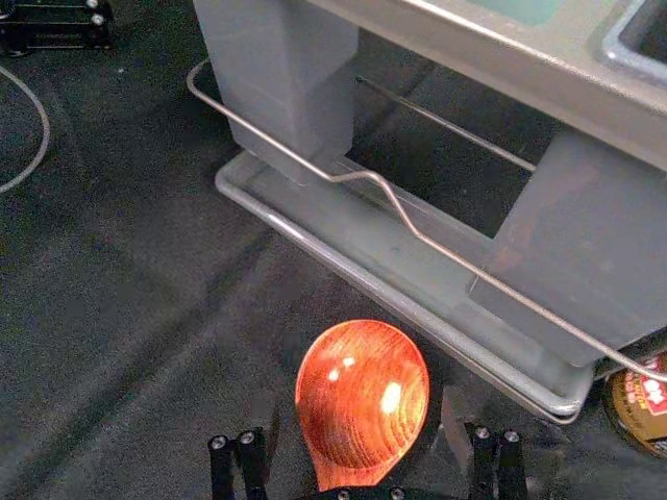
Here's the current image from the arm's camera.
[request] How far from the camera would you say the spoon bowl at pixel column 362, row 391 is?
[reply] The camera is 19.2 centimeters from the spoon bowl at pixel column 362, row 391.
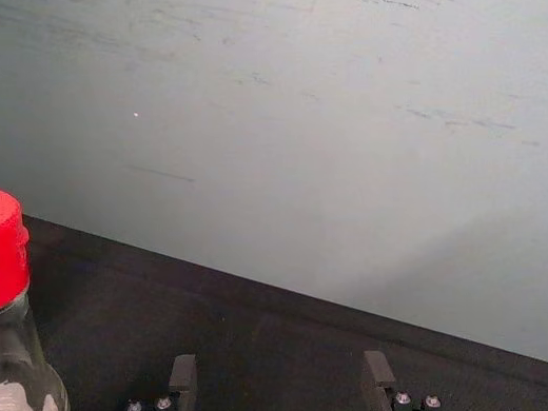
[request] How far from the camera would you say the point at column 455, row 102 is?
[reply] The camera is 57.5 centimeters from the point at column 455, row 102.
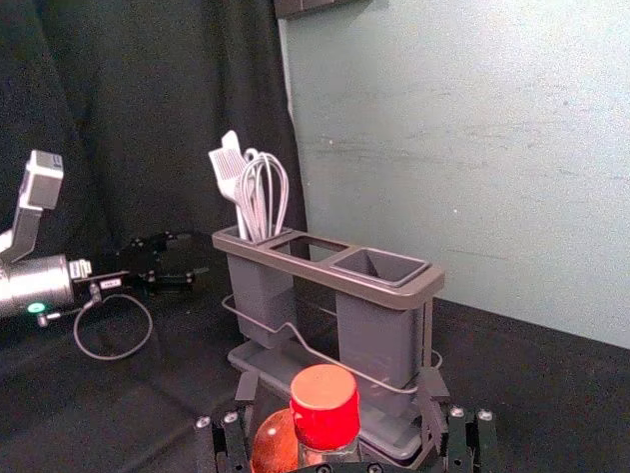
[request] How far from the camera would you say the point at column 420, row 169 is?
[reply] The camera is 84.4 centimeters from the point at column 420, row 169.
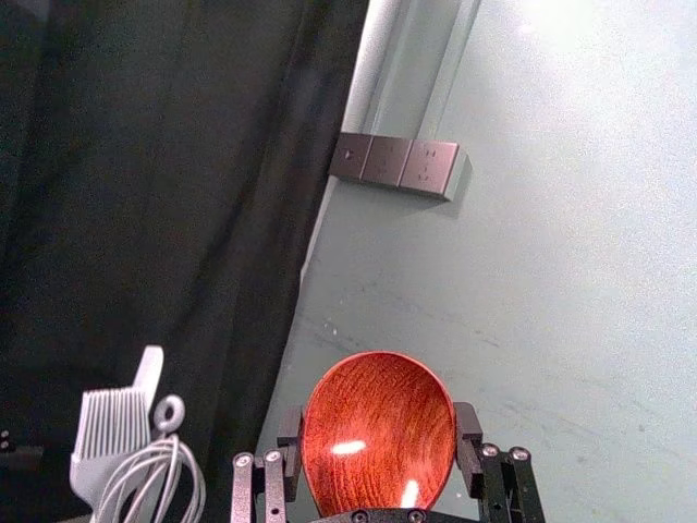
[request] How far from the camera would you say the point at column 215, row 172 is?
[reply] The camera is 77.0 centimeters from the point at column 215, row 172.
